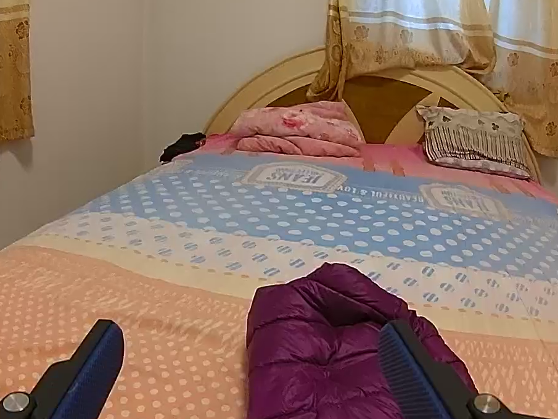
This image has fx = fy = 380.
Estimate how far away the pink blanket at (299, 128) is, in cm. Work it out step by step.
Real size ~ 57.8 cm
Endpoints: (232, 126), (360, 130)
Size in pixels = sqrt((360 - 232)**2 + (130 - 126)**2) = 128 px
Distance from the camera = focal length * real size / size in pixels = 380 * 57.8 / 128 = 171.6 cm
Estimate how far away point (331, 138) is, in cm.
158.7
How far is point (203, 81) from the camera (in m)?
2.189
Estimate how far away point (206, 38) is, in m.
2.088
